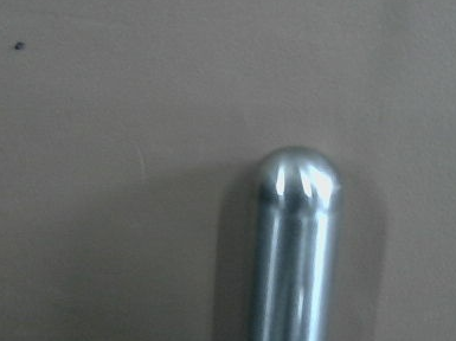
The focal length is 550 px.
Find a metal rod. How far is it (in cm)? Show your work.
Location: (297, 197)
Opposite edges: (255, 282), (328, 286)
Span in the image = sqrt((328 - 255)**2 + (286 - 282)**2) = 73 px
Actual span ~ 2.2 cm
Distance from the camera = focal length * actual span / span in the image = 550 * 2.2 / 73 = 16.6 cm
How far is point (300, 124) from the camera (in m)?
0.152
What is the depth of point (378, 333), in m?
0.165
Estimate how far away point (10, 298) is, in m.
0.184
